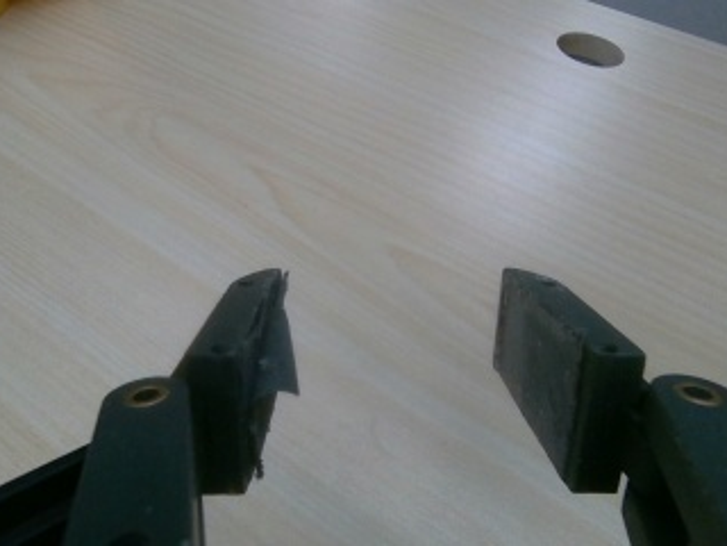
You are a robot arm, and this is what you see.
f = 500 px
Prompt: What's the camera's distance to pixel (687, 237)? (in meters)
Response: 0.257

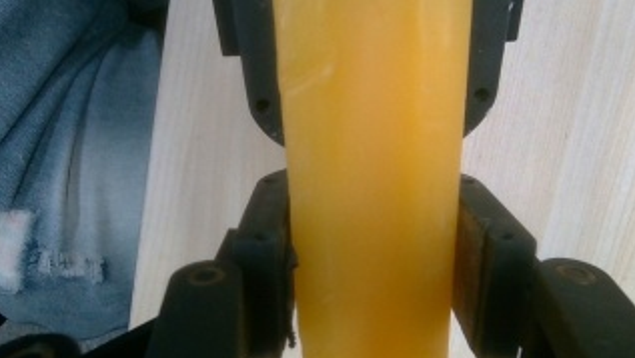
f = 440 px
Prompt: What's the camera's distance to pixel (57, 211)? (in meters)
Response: 0.240

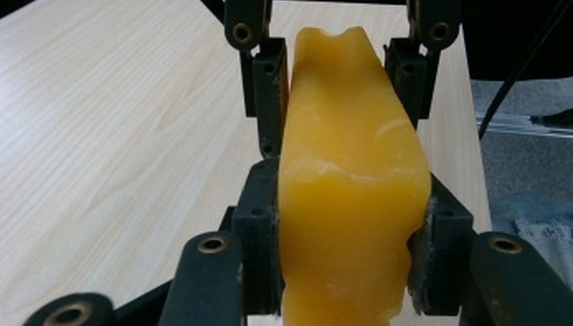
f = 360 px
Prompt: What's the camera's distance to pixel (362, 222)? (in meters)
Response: 0.073

